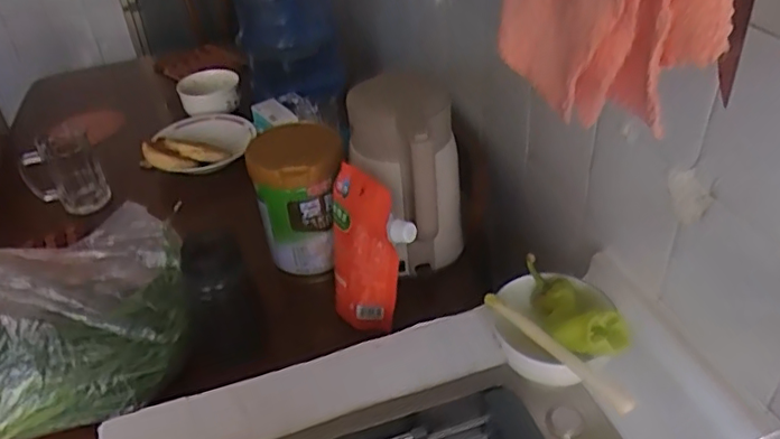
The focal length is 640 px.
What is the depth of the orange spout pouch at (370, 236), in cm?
77.8
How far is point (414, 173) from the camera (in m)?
0.809
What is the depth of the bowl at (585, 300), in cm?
67.8
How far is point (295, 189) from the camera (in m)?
0.853
